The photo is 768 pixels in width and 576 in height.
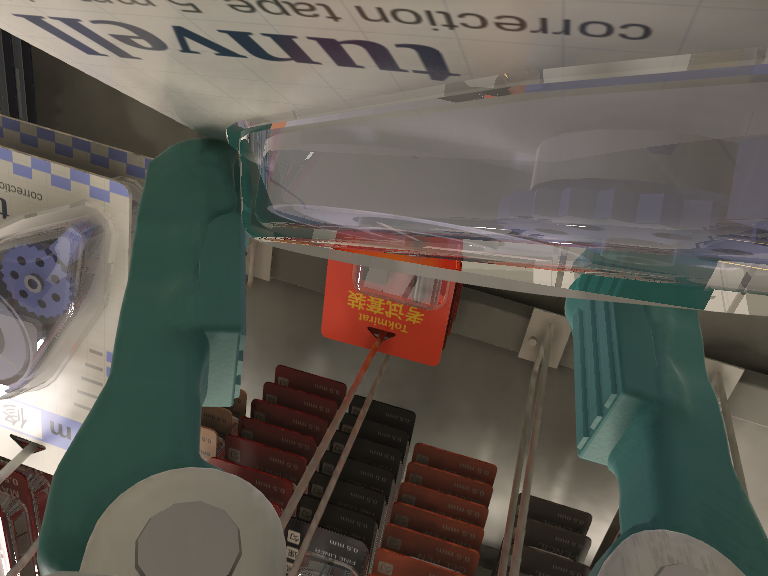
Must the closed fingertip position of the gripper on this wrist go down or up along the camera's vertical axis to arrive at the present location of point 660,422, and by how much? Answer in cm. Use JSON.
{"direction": "down", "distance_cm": 2.7}

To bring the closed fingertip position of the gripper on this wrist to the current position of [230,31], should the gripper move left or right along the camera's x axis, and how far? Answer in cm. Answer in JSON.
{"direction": "left", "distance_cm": 1.9}

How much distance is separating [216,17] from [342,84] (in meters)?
0.02

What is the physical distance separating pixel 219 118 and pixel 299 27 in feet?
0.14

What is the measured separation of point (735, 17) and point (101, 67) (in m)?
0.07

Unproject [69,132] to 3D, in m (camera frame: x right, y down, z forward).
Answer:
(-0.247, -0.122, 0.543)

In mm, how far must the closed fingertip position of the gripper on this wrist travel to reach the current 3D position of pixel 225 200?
36

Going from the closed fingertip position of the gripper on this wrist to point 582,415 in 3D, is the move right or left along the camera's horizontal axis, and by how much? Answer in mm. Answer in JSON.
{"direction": "right", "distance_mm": 23}

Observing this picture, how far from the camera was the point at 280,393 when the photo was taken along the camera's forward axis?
497 millimetres

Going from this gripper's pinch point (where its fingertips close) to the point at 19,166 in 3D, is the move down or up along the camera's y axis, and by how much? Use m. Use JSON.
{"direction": "up", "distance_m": 0.033}

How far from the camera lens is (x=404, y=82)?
64mm

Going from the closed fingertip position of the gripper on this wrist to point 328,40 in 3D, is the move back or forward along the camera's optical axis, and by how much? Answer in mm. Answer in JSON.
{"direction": "back", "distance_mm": 66}

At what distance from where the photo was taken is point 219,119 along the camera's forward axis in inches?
3.72

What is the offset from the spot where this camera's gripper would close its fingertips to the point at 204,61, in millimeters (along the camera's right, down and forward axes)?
(-24, -13, -54)

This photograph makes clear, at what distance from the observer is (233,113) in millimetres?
89

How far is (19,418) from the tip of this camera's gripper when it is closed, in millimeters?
250

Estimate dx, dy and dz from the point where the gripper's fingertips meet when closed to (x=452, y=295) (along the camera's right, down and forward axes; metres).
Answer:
(0.033, 0.014, 0.273)

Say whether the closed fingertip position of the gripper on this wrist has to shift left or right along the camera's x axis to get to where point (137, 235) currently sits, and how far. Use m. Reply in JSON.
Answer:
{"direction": "left", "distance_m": 0.040}

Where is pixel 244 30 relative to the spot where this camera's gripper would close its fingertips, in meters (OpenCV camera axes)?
(-0.018, -0.012, -0.065)

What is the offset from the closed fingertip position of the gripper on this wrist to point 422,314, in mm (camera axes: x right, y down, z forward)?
(16, 25, 284)
